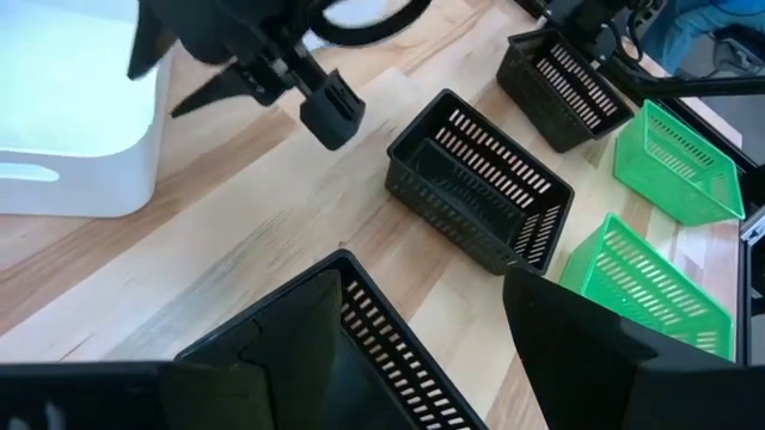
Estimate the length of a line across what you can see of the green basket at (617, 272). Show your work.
True size ≈ 15.7 cm
Edges: (579, 246), (733, 324)
Size in pixels = √((733 − 579)² + (324 − 246)²) = 173 px
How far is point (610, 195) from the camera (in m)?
0.479
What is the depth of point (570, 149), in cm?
46.2
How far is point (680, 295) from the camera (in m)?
0.378
